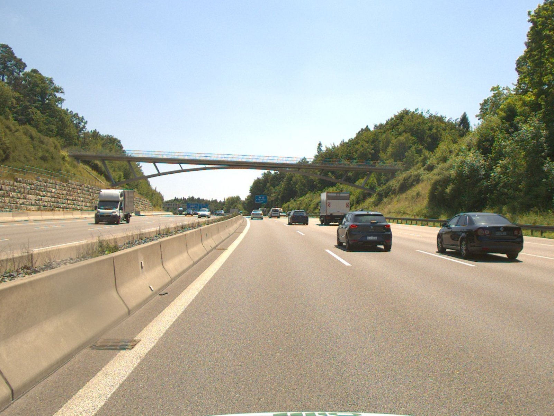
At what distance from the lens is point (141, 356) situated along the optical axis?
19.1 feet

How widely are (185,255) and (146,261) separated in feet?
14.2

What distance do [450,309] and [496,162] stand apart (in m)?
55.3

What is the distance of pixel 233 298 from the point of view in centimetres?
954

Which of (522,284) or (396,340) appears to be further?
(522,284)

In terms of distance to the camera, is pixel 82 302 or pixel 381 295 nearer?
pixel 82 302

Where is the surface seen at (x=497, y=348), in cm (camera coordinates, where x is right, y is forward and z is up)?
(245, 620, -150)

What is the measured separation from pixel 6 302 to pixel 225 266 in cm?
1020

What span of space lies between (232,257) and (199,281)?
5837mm

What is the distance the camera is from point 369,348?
6251 millimetres

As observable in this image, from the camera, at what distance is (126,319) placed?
760cm

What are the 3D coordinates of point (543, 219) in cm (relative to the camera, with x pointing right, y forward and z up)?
(2086, 4347, -87)

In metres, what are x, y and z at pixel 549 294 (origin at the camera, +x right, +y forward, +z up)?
(4.97, 10.12, -1.51)

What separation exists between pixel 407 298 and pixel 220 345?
4.50m

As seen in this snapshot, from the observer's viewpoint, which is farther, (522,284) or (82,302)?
(522,284)

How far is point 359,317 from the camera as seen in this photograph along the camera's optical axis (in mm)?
7875

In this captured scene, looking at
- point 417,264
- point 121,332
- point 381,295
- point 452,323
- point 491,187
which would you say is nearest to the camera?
point 121,332

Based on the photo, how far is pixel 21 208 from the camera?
63.2m

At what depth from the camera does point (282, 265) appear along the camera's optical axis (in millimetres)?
15192

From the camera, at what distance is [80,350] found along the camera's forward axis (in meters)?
5.88

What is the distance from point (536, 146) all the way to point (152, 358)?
5073 centimetres

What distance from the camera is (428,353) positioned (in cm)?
598

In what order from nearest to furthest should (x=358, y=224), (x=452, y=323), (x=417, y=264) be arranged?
(x=452, y=323) < (x=417, y=264) < (x=358, y=224)
